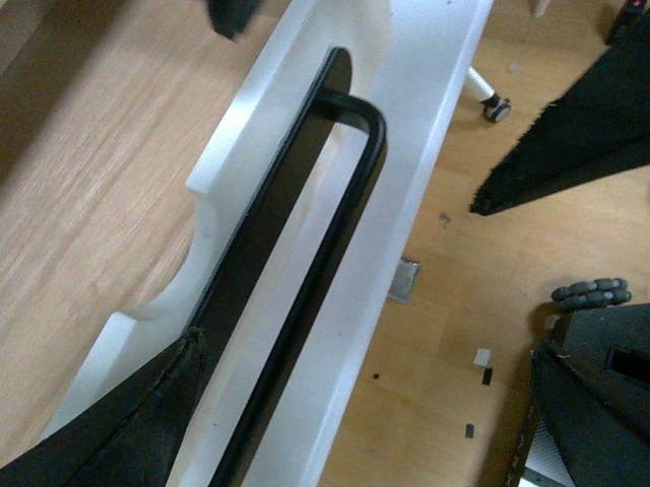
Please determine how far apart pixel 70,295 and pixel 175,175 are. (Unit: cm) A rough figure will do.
approx. 9 centimeters

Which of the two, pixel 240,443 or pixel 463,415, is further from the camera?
pixel 463,415

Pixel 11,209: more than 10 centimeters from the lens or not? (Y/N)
Y

